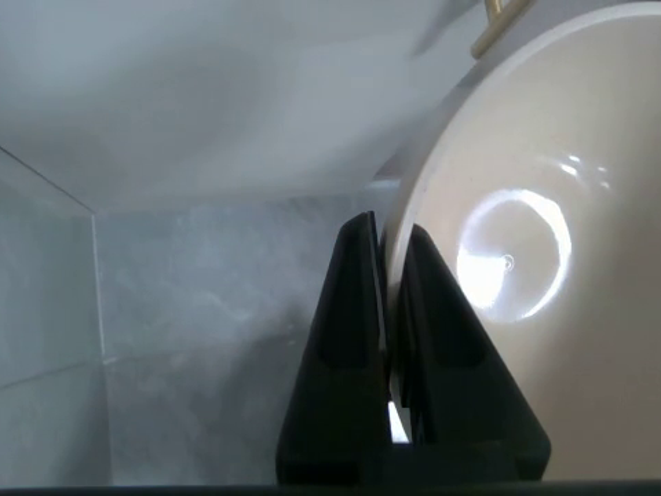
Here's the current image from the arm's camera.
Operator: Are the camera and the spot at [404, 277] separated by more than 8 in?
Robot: nope
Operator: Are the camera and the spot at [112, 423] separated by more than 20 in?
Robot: yep
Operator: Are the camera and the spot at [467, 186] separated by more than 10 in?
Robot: nope
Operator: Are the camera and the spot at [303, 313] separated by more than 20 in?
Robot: yep
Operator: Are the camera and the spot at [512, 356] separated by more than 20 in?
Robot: nope
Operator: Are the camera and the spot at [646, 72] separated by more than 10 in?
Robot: nope
